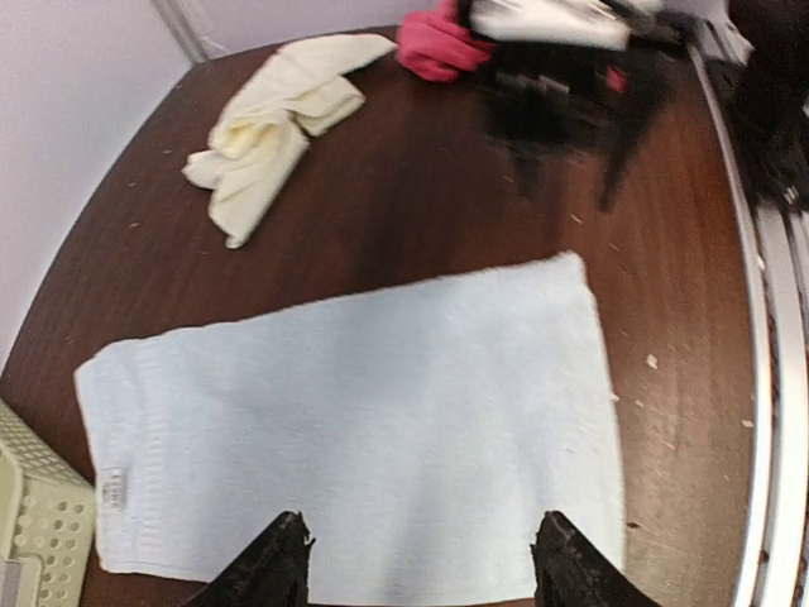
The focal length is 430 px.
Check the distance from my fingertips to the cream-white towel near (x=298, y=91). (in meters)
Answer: 0.385 m
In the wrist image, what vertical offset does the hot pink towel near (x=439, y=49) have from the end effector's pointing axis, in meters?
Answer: up: 0.172 m
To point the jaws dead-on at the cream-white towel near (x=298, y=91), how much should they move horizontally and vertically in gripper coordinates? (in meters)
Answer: left: 0.114 m / up: 0.134 m
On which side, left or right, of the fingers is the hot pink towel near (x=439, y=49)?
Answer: right
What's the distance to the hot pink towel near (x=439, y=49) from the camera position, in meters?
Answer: 0.345 m
